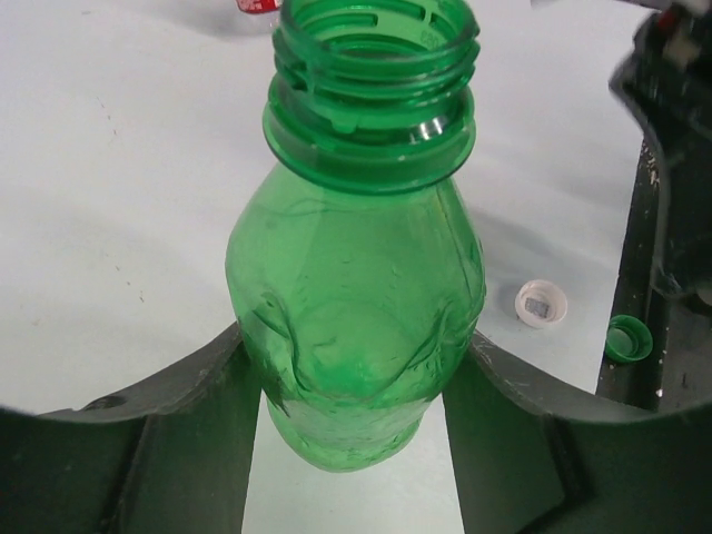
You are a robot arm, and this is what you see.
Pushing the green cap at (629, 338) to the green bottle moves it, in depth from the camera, closer
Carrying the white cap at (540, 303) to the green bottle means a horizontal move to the left in the frame.
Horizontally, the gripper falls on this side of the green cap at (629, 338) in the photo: left
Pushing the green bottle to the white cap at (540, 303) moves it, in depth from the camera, farther
